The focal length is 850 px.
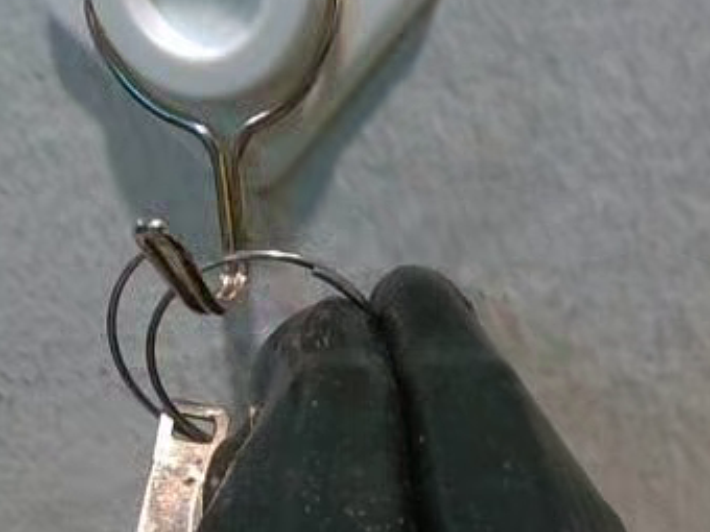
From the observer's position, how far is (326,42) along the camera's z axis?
0.10m

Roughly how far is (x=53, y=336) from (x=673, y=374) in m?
0.10

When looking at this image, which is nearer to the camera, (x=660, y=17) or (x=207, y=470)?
(x=660, y=17)

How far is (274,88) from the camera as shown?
10.2 cm

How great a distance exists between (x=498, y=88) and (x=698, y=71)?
22 millimetres

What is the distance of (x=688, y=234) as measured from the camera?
0.324 ft

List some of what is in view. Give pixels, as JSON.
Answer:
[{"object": "silver metal key ring", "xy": [172, 347]}]

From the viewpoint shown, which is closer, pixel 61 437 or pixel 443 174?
pixel 443 174

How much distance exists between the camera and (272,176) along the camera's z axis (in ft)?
0.37

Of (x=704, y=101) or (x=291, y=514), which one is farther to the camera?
(x=704, y=101)

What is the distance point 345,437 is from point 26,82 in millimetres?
85

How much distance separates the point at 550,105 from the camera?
0.325 ft

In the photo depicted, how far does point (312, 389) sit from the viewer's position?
0.229 feet

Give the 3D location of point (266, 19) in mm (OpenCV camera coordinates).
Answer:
(-10, -28, 98)

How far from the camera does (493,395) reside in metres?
0.07

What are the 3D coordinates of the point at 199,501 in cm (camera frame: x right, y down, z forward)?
(-2.1, 3.2, 11.4)

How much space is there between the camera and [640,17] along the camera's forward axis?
93 millimetres
